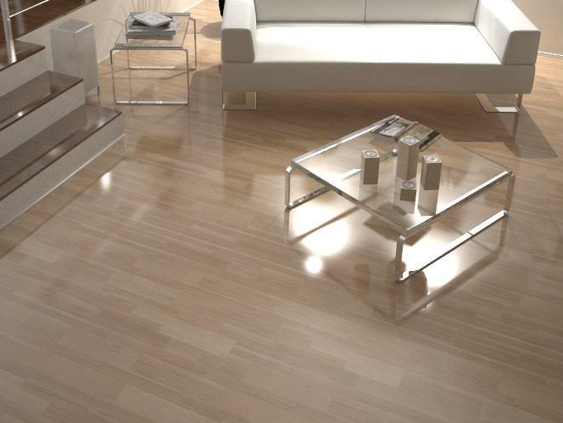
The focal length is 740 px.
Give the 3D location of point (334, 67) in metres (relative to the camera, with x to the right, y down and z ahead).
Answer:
(0.30, -0.80, 4.13)

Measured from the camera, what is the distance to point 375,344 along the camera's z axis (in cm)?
291

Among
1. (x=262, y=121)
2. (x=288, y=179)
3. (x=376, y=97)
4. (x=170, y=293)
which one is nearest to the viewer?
(x=170, y=293)

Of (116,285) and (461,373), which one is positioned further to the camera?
(116,285)

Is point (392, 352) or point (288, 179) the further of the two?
point (288, 179)

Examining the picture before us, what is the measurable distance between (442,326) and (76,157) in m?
1.97

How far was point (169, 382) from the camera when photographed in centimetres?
273

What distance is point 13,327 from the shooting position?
2921mm

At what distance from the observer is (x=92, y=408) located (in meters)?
2.63

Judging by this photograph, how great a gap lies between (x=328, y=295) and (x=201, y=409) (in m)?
0.73

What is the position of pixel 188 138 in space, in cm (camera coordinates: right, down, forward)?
(-52, -40, 414)

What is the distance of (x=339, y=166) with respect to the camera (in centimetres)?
345

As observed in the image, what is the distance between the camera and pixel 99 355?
9.26 ft

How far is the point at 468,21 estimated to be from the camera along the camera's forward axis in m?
4.62

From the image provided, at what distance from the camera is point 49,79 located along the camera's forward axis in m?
4.04

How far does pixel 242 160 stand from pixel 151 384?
152 centimetres

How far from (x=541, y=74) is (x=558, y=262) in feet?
6.66

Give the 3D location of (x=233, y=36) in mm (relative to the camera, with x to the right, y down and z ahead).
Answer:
(-262, -952, 4009)

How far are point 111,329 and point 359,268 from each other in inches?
41.2

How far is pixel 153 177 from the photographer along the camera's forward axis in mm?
3801

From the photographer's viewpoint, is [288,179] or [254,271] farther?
[288,179]

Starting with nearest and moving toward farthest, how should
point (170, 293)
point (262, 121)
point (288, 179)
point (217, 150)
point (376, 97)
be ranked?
point (170, 293) < point (288, 179) < point (217, 150) < point (262, 121) < point (376, 97)

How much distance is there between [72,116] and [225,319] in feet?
5.39
